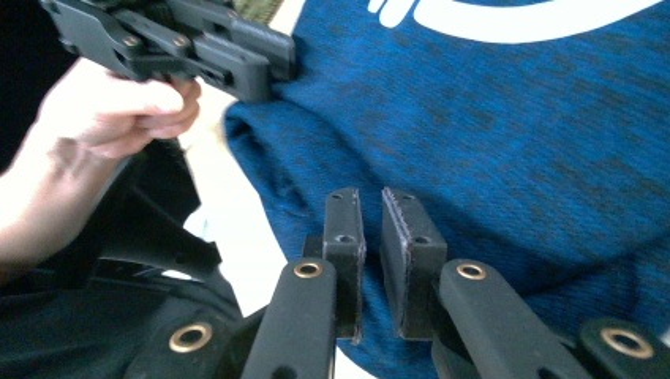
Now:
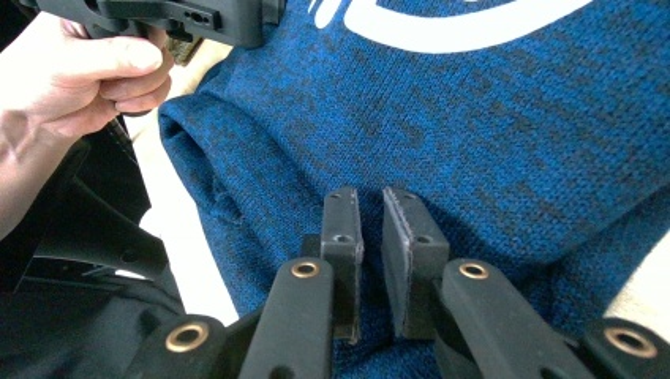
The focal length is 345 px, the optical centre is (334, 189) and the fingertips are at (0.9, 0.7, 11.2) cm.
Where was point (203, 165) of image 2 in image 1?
[266, 163]
